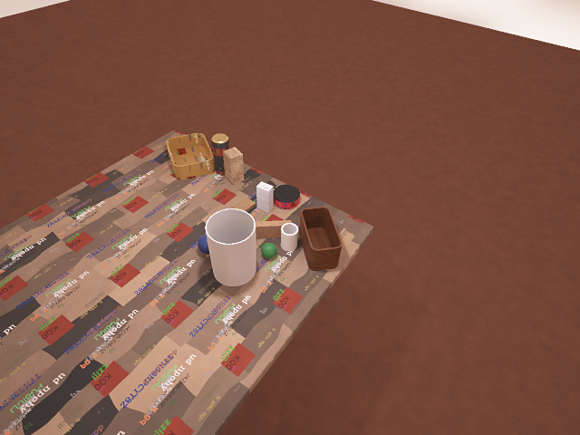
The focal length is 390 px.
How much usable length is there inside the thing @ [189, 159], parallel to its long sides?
~16.3 cm

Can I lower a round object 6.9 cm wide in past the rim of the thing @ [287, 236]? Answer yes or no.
no

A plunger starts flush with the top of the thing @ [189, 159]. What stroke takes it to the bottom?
~5.0 cm

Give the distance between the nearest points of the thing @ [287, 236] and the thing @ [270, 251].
~2.3 cm

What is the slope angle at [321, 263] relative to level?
~90°

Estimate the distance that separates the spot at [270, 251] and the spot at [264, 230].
~7.9 cm

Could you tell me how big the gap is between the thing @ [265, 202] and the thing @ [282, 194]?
~0.9 cm

